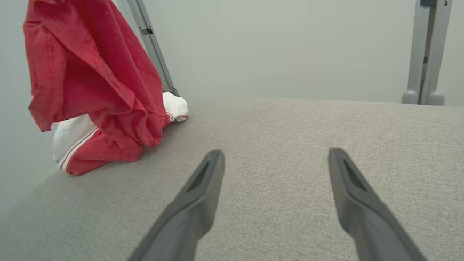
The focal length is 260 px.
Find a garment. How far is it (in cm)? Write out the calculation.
Pixel: (85, 68)
Endpoints: (31, 86), (129, 25)
Size in the image = √((129 - 31)² + (86 - 25)²) = 115 px
True size ≈ 14.2 cm
Distance from the camera = focal length × true size / size in the image = 260 × 14.2 / 115 = 32.1 cm
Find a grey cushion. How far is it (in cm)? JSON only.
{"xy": [298, 168], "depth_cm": 34.7}
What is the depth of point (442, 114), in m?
0.413
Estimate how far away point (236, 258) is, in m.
0.262
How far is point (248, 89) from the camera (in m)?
1.050
